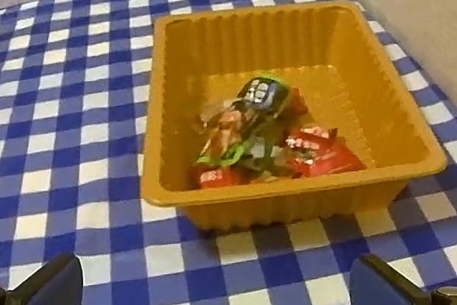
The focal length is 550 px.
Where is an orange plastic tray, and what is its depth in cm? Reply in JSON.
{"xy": [321, 48], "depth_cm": 57.8}
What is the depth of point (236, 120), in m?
0.442
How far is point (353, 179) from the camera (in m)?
0.361
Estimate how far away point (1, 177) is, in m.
0.488
